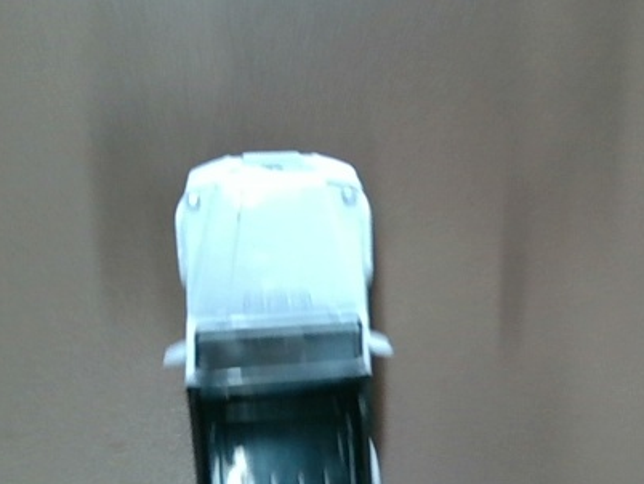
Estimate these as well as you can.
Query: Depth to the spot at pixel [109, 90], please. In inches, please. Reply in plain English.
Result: That's 7.2 inches.
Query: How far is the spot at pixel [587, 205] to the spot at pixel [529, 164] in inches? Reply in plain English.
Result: Roughly 0.9 inches in a straight line.
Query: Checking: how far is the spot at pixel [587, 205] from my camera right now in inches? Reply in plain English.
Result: Approximately 7.5 inches.
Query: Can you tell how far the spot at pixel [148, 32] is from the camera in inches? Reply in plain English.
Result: The camera is 7.1 inches from the spot at pixel [148, 32].
